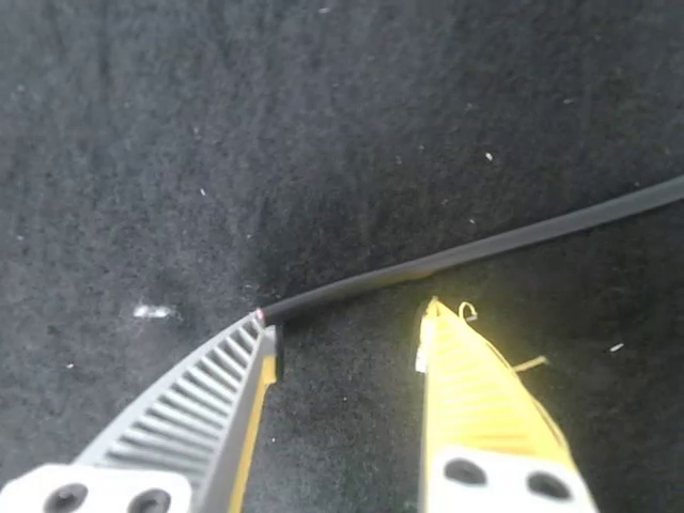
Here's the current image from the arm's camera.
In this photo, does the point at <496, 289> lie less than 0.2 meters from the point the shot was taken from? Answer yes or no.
Yes.
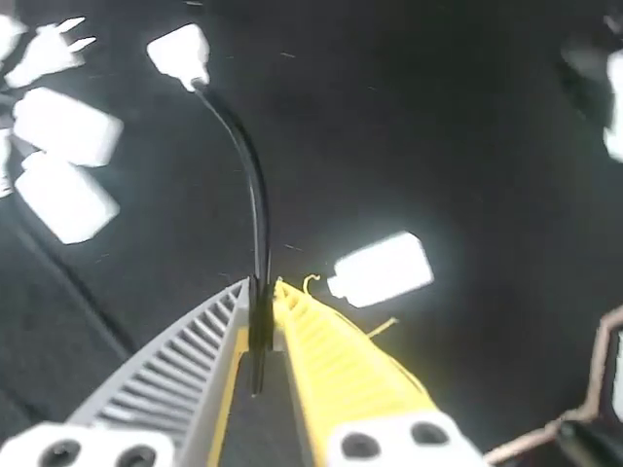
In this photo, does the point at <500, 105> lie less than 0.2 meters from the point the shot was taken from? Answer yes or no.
No.
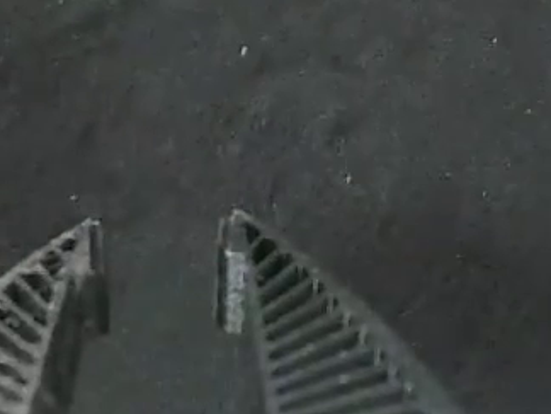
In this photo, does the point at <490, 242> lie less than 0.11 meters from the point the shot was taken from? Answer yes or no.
No.
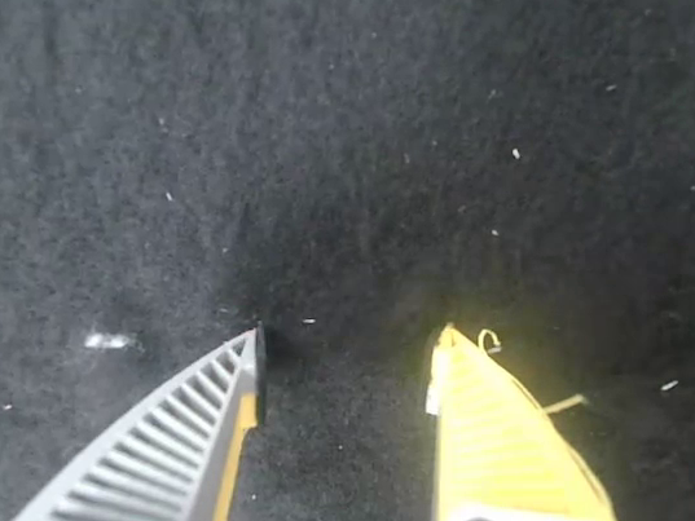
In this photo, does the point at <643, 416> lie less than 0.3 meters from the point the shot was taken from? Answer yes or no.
Yes.
